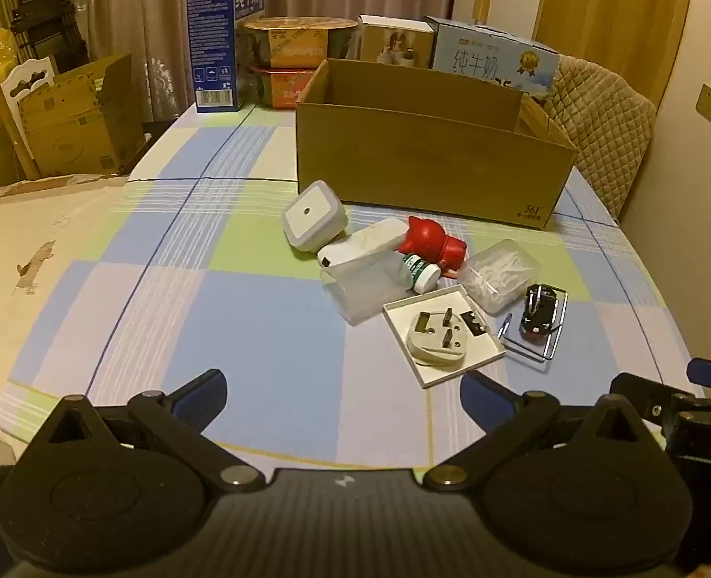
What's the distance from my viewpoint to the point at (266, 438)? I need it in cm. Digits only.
24.0
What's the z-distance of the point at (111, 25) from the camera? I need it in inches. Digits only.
41.9
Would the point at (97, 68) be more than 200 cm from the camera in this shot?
no
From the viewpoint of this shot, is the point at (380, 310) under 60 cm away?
yes
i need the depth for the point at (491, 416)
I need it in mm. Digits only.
107
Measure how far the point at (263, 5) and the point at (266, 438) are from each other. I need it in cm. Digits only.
80.9
